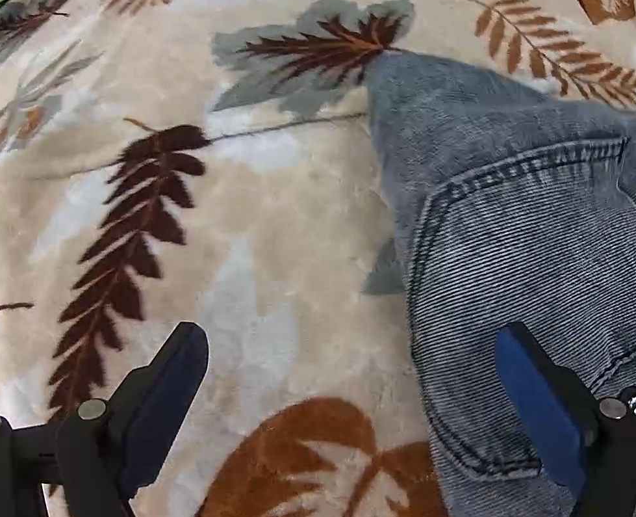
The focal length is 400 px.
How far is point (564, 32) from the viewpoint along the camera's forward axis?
0.786 feet

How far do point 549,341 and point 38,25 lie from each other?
1.689 ft

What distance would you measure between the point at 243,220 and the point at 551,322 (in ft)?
0.45

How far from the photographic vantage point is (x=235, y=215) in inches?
7.37

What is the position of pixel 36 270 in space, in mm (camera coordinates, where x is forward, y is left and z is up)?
(178, 154, -11)

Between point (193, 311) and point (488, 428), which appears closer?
point (488, 428)

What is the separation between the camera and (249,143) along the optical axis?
8.05 inches

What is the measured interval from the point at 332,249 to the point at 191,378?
3.63 inches

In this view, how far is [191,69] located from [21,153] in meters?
0.13

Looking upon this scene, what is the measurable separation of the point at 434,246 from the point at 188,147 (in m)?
0.15

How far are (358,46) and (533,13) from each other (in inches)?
6.49

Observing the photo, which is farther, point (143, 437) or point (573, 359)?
point (573, 359)

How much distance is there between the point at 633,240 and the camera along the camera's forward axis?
0.12 m

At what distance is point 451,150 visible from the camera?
130 mm

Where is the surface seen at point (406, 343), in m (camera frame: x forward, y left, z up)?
(0.158, -0.036, -0.035)

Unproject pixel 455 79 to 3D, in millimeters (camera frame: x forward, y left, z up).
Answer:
(144, -56, 72)

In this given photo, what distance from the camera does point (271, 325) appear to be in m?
0.17

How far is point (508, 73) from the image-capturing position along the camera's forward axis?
0.22 meters

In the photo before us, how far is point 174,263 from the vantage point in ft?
0.59

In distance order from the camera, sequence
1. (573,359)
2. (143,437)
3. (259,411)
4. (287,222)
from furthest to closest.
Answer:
(287,222) > (259,411) > (573,359) > (143,437)

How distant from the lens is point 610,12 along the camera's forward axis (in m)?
0.25

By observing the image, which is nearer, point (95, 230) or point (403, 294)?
point (403, 294)

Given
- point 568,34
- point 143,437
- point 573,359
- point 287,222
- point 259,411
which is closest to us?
point 143,437
